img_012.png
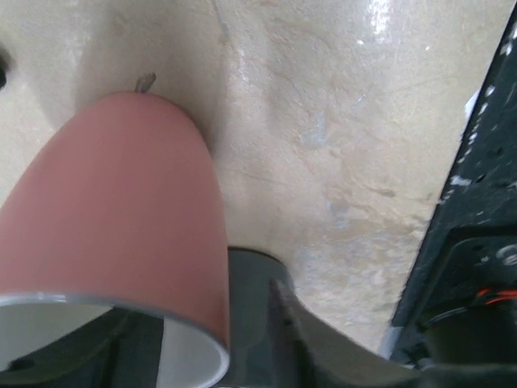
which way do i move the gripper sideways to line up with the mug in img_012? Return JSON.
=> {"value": "left"}
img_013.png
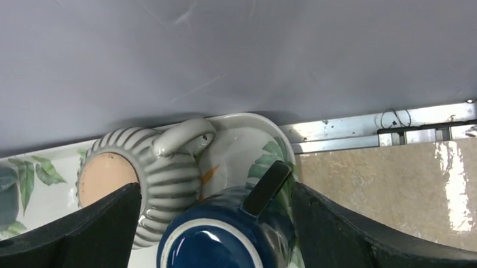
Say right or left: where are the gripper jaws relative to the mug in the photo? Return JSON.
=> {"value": "right"}
